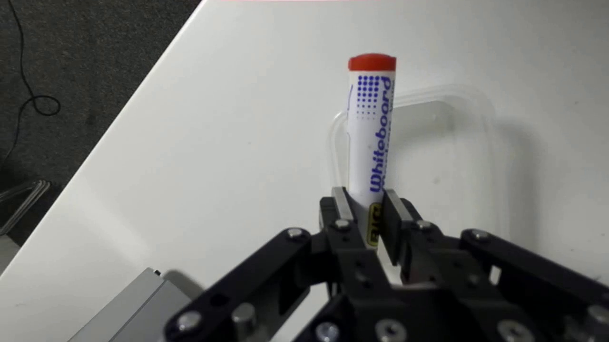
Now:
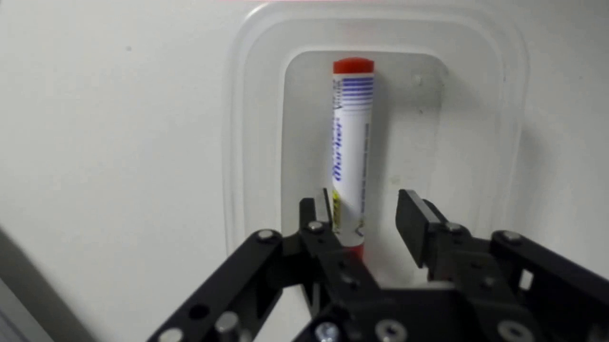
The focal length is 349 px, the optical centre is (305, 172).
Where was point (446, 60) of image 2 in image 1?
[449, 101]
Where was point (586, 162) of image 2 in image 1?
[563, 140]
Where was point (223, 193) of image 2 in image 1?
hidden
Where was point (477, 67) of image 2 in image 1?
[470, 100]
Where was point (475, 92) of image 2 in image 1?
[474, 115]
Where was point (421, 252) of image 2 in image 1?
on the gripper
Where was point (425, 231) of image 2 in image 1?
on the gripper
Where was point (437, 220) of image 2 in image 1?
on the gripper
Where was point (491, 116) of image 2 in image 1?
[489, 127]
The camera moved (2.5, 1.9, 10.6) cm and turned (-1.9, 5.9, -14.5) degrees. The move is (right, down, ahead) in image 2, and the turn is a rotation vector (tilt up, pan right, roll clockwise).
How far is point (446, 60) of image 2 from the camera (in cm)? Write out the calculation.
Same point in image 1: (449, 101)
Lens distortion: small
Corrected for the turn = (449, 101) rotated by (1.9, -5.9, 14.5) degrees = (423, 125)
Disparity in y = 125 - 60 = 65 px
Pixels from centre = 125 - 172 = -47 px
Depth = (focal length * move down - pixels from centre * move ahead) / disparity = (349 * 1.9 - (-47) * 10.6) / 65 = (663.1 - (-498.2)) / 65 = 1161.3 / 65 = 17.9 cm
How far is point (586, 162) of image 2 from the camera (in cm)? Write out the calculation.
Same point in image 1: (563, 140)
Lens distortion: small
Corrected for the turn = (563, 140) rotated by (1.9, -5.9, 14.5) degrees = (513, 188)
Disparity in x = 513 - 586 = -73 px
Pixels from centre = 513 - 305 = 208 px
Depth = (focal length * move right - pixels from centre * move ahead) / disparity = (349 * 2.5 - 208 * 10.6) / (-73) = (872.5 - 2204.8) / (-73) = -1332.3 / (-73) = 18.3 cm
